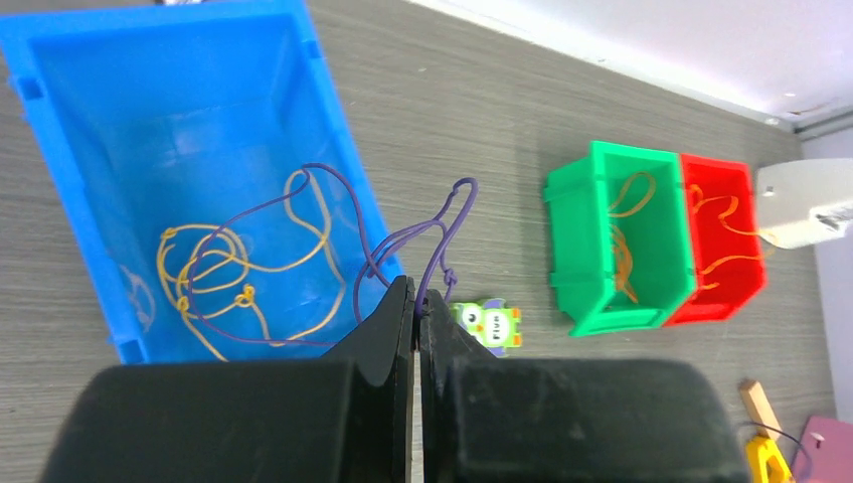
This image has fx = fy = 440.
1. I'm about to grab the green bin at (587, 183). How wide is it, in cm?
13.4 centimetres
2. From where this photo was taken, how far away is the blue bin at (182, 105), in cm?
31.4 centimetres
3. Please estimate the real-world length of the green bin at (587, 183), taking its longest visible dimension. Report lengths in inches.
7.5 inches
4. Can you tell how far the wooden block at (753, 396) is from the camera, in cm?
54.2 centimetres
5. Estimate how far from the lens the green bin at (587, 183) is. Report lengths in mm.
406 millimetres
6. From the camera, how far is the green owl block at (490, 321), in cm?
39.5 centimetres
